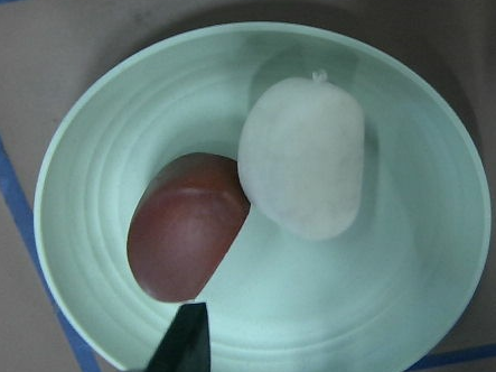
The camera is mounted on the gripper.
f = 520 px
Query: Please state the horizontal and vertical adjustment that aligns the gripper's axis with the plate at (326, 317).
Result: Left 0.5 inches, down 2.1 inches.
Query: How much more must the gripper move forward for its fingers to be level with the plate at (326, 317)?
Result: Approx. 4.2 inches.
